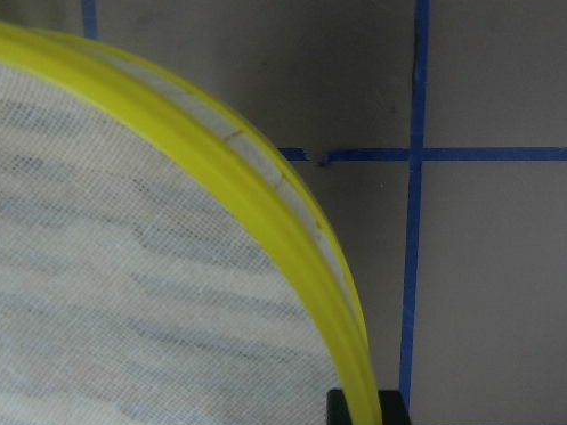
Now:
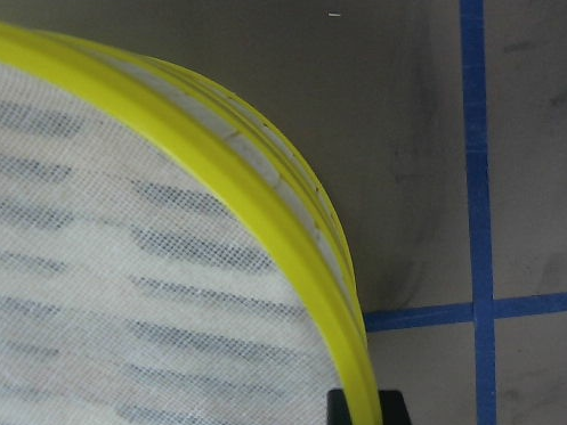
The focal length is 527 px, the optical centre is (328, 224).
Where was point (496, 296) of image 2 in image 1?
hidden
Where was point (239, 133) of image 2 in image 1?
moved
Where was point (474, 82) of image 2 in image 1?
[86, 2]
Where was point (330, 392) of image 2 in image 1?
moved
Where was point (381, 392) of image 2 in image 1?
on the gripper
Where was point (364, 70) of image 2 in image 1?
out of view
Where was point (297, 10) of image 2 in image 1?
out of view
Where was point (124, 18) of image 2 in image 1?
out of view
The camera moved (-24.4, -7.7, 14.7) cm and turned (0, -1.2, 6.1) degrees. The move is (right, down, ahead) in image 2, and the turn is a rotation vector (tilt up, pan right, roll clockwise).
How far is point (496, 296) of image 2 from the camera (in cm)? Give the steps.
Match in image 1: hidden, so can't triangulate
Estimated depth ≈ 25.4 cm
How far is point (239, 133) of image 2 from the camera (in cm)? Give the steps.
Match in image 1: it moved, so can't triangulate
Estimated depth ≈ 13.2 cm
